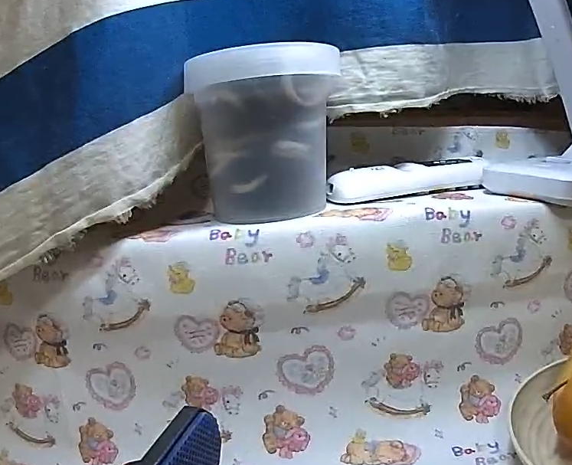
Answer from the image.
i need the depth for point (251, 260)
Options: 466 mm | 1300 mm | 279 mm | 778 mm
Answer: 279 mm
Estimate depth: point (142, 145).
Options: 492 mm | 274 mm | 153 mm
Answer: 274 mm
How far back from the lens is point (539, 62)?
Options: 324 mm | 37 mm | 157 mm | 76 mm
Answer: 324 mm
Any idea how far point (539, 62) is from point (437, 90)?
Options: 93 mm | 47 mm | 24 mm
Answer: 93 mm
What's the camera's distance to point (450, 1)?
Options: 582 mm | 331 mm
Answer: 331 mm
